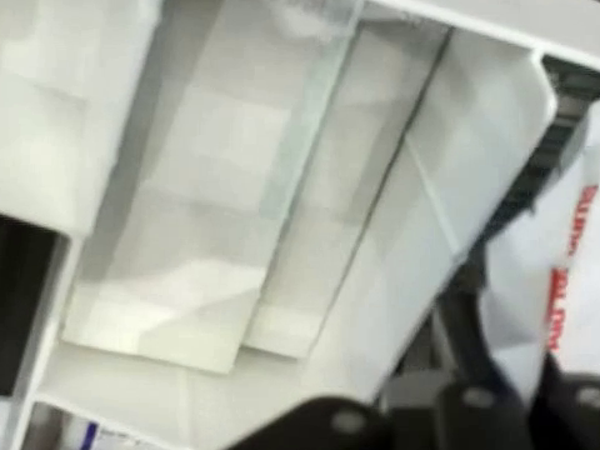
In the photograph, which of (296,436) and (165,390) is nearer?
(296,436)

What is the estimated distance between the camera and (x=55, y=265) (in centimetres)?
20.8

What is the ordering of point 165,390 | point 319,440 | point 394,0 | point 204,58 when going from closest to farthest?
1. point 319,440
2. point 394,0
3. point 204,58
4. point 165,390

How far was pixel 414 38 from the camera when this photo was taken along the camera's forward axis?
190mm

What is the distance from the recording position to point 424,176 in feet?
0.622

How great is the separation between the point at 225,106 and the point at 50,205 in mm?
42

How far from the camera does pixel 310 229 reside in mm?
213

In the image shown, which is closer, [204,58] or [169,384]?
[204,58]

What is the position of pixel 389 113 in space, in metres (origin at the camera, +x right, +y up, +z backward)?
(0.019, 0.024, -0.198)

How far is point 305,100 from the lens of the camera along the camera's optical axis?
192mm

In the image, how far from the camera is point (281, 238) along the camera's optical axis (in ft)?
0.695

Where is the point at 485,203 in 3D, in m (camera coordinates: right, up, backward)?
(0.033, 0.004, -0.164)

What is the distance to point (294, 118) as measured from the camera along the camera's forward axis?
0.194m

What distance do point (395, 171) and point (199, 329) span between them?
0.198 feet

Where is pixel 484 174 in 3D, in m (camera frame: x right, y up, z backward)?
(0.033, 0.009, -0.166)

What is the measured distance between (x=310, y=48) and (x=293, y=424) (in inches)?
3.62

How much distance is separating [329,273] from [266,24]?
66mm

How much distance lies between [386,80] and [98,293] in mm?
81

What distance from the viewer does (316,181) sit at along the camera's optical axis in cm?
20.5

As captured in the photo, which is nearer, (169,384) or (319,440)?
(319,440)

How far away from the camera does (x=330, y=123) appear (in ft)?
0.647

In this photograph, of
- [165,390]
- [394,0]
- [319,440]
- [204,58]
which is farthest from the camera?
[165,390]

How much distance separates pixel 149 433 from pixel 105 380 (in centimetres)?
1.6
